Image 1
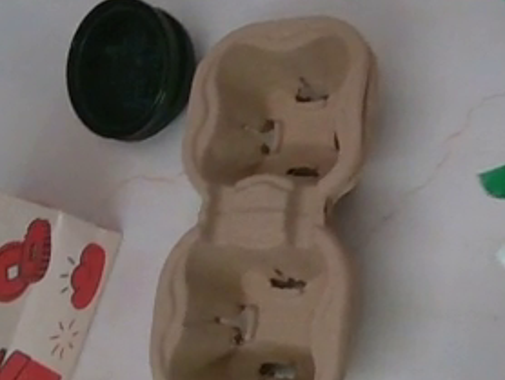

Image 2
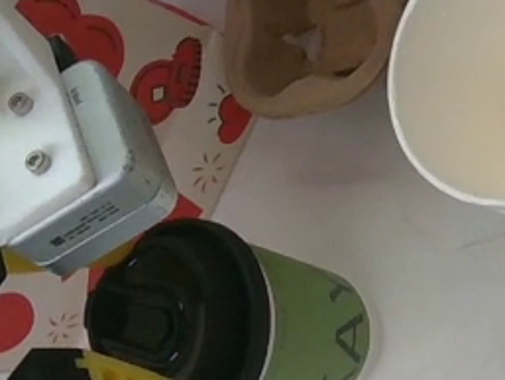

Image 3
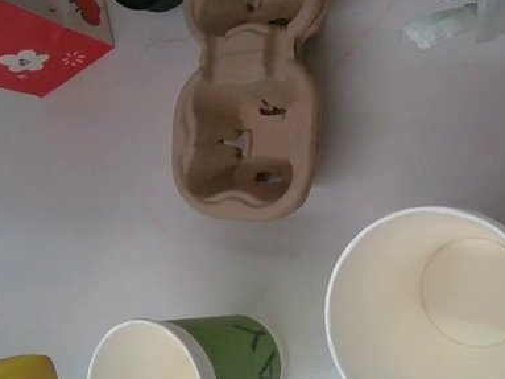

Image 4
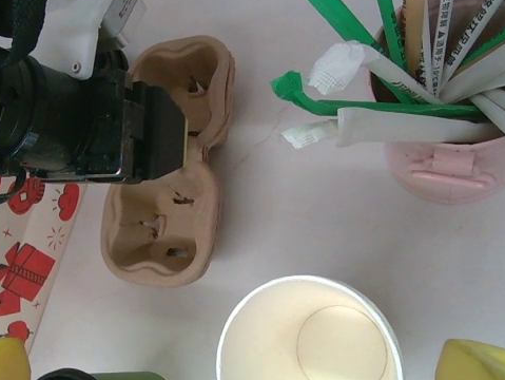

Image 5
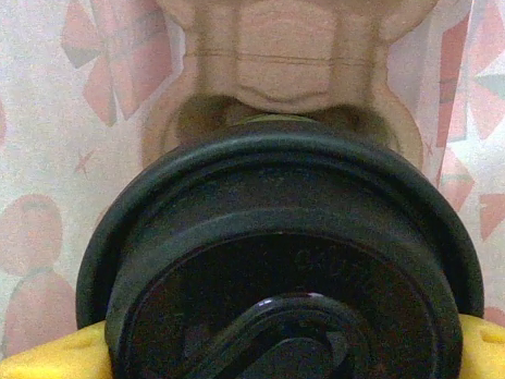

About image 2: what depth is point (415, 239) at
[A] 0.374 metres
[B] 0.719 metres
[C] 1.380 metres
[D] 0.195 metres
A
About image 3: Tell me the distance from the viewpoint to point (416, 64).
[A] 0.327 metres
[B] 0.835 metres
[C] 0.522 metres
A
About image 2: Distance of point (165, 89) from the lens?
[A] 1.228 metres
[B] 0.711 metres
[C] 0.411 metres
C
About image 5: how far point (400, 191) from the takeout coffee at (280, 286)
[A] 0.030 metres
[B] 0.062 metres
A
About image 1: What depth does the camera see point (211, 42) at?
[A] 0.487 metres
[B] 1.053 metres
A
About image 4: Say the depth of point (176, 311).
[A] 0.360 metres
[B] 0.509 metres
A
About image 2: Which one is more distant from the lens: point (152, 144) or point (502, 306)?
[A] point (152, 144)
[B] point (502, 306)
B
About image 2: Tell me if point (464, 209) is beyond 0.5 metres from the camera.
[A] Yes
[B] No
B
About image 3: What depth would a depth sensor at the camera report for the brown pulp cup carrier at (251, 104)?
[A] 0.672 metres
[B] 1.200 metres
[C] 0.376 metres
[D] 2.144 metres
C
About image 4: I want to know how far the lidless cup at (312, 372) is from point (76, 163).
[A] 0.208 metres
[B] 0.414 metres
A
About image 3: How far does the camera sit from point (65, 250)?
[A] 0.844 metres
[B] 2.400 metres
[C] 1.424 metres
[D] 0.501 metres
D
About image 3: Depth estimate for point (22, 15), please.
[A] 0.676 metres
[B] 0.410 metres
B
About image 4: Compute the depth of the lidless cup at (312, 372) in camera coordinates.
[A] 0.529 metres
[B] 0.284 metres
B
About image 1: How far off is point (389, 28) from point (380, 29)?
0.006 metres
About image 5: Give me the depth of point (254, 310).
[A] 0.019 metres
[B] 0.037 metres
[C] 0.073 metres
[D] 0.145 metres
C
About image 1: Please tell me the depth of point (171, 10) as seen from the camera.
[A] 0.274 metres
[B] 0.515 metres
B
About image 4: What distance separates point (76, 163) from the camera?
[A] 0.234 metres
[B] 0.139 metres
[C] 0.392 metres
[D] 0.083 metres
A
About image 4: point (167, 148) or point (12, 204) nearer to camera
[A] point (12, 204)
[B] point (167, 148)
B
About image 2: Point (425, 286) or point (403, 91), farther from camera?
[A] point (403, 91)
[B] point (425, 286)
B
